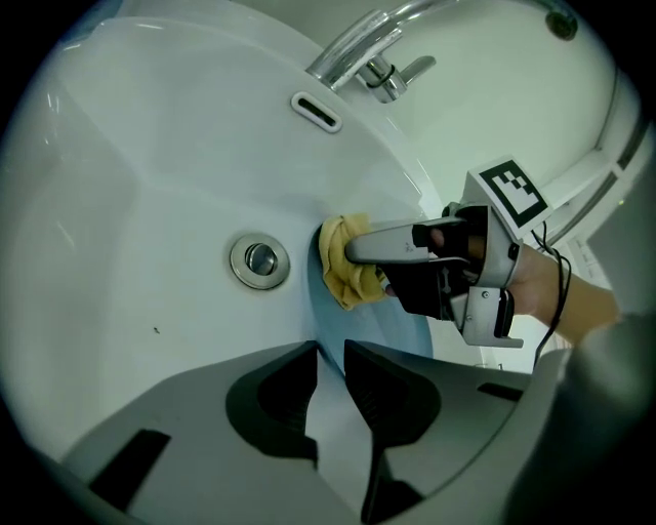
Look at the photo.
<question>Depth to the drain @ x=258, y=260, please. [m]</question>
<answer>0.14 m, roughly.</answer>
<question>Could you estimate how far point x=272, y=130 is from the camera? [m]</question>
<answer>Roughly 0.11 m.</answer>
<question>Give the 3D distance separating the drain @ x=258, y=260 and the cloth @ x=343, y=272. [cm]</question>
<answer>9 cm or so.</answer>
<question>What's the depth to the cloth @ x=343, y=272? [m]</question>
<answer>The cloth @ x=343, y=272 sits about 0.16 m away.</answer>
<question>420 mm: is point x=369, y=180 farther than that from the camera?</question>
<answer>no</answer>
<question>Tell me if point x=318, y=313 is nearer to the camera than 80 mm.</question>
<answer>no</answer>
